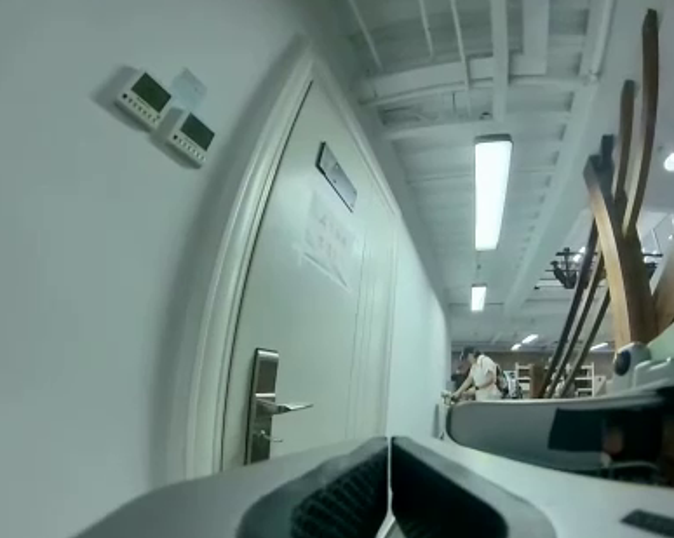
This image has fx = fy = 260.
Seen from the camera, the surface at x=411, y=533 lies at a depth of seven centimetres.
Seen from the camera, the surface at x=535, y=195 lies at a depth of one hundred seventy-five centimetres.
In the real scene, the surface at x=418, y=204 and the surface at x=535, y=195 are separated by ninety-eight centimetres, point to point.
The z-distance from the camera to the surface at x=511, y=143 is one hundred nine centimetres.
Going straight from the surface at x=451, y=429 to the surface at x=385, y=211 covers one hundred thirty-nine centimetres.
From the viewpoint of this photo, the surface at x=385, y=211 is one hundred forty-two centimetres away.
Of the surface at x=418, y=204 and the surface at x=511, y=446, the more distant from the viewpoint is the surface at x=418, y=204.
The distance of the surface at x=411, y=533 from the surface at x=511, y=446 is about six centimetres.
